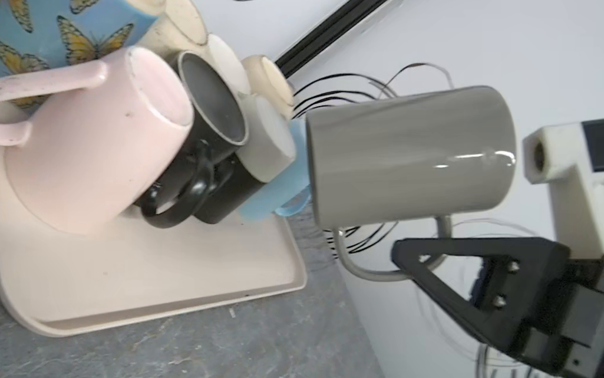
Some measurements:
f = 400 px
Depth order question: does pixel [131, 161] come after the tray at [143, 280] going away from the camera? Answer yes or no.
no

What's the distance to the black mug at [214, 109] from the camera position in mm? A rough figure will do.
289 millimetres

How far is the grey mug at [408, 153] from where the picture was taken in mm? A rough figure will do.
254 millimetres

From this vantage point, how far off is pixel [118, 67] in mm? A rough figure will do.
199 millimetres

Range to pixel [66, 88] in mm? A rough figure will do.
193 millimetres

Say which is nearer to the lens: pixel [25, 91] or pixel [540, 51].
pixel [25, 91]

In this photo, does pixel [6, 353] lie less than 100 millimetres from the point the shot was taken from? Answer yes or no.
no

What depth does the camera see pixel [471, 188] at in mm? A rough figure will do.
262 millimetres

